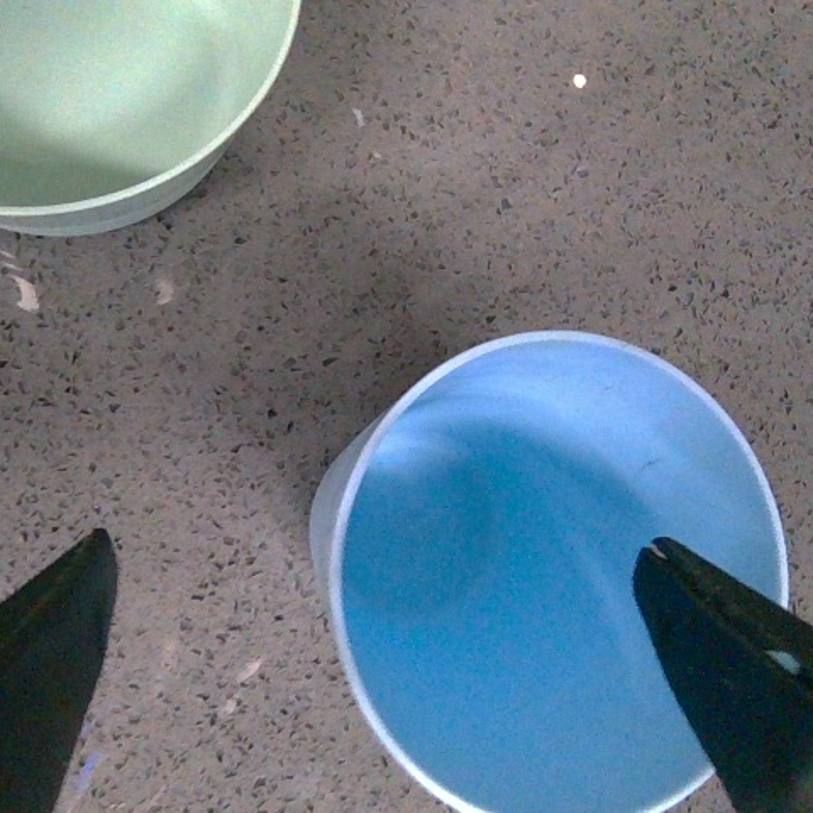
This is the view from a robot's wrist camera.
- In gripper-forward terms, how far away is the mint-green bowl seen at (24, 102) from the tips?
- ~118 mm
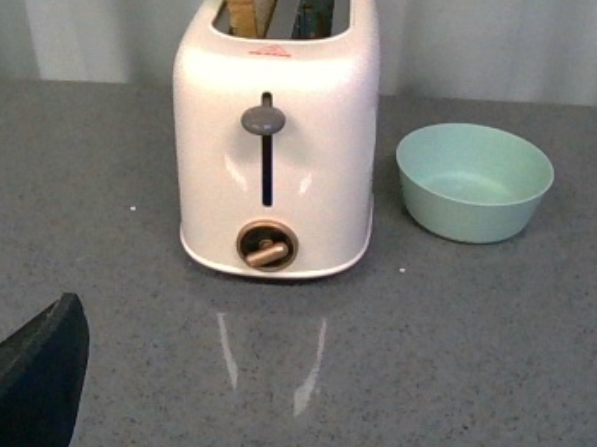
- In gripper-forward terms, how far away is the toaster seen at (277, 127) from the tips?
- ~260 mm
